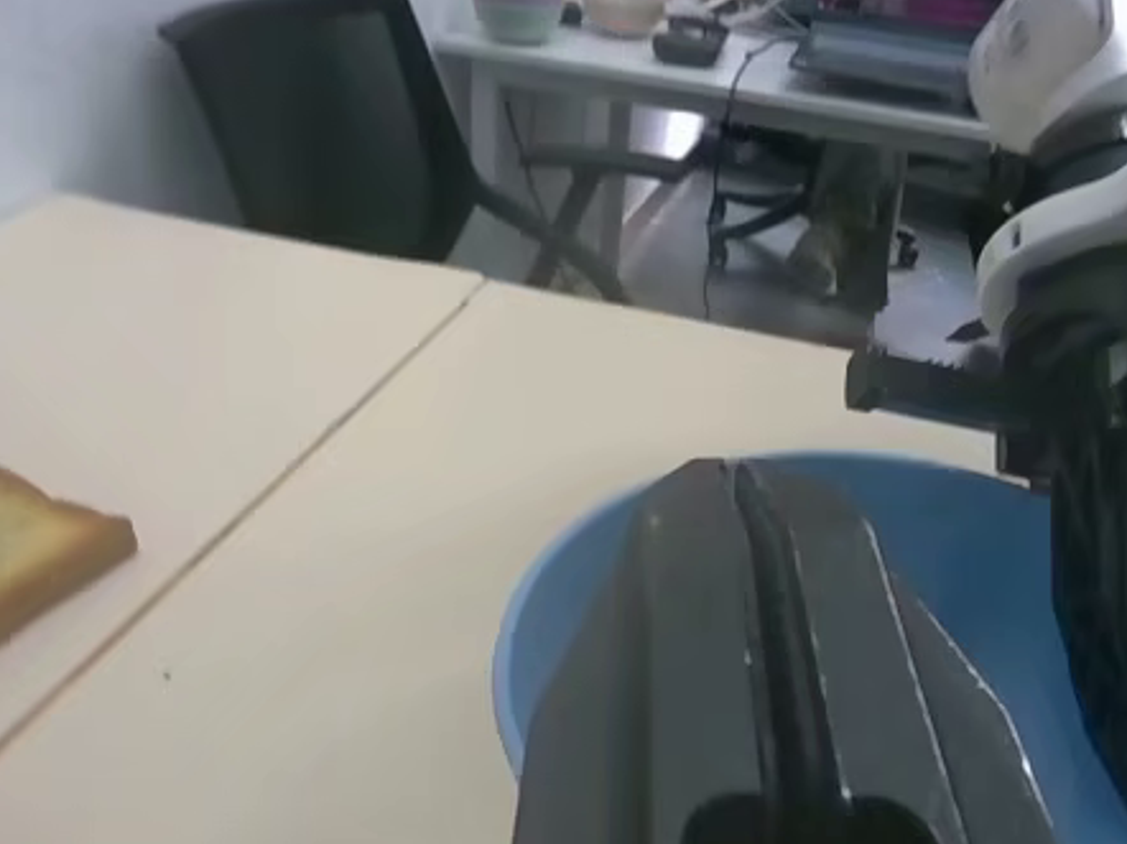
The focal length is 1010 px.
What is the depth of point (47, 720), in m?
0.358
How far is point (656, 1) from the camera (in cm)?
132.5
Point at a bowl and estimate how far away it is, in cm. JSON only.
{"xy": [518, 1], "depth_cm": 120.3}
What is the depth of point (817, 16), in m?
1.277
